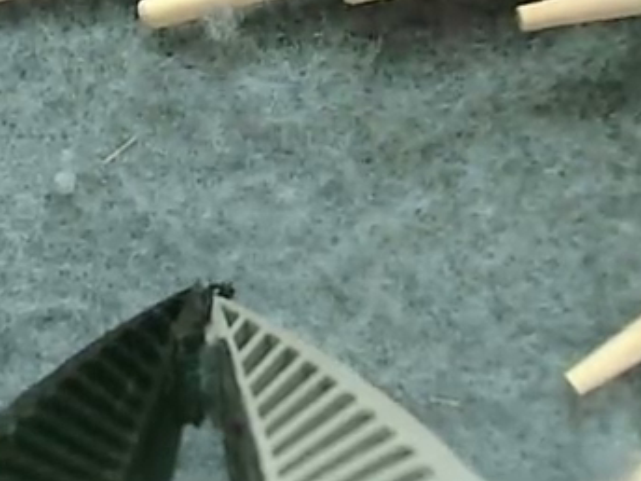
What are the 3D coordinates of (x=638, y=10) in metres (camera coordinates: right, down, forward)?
(0.046, -0.033, 0.125)

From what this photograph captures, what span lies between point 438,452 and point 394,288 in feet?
0.139

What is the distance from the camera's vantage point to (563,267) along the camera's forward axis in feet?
0.440

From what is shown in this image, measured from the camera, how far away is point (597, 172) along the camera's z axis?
0.134 m

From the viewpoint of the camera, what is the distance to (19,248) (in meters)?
0.140

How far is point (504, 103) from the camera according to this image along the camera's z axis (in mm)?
135

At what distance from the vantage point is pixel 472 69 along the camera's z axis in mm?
136

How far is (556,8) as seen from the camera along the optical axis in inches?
4.87

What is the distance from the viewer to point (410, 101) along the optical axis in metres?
0.136

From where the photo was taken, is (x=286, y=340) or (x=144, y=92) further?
(x=144, y=92)

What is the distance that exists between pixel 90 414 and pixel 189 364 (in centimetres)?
2.1

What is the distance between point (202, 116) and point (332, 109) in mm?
22

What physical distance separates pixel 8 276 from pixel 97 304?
1.7 centimetres

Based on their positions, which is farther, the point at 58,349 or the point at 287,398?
the point at 58,349

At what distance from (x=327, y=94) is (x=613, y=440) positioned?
0.068 meters

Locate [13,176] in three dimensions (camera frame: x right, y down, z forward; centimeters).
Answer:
(-5.3, -1.1, 14.1)

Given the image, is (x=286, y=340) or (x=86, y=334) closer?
(x=286, y=340)

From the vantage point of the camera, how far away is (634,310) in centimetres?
13.3

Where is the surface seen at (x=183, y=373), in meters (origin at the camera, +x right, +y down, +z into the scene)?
(-0.019, 0.019, 0.118)

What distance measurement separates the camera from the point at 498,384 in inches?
5.29
